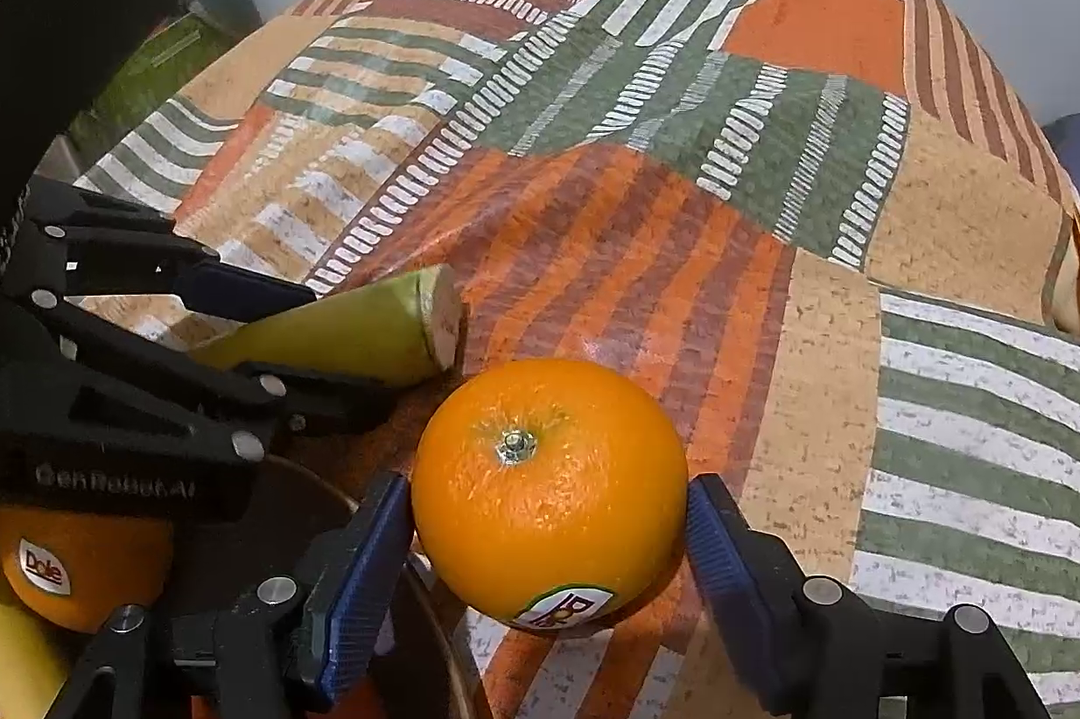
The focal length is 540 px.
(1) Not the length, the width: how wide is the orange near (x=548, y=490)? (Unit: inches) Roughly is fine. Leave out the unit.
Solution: 2
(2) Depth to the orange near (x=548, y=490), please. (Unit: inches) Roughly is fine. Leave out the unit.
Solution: 4
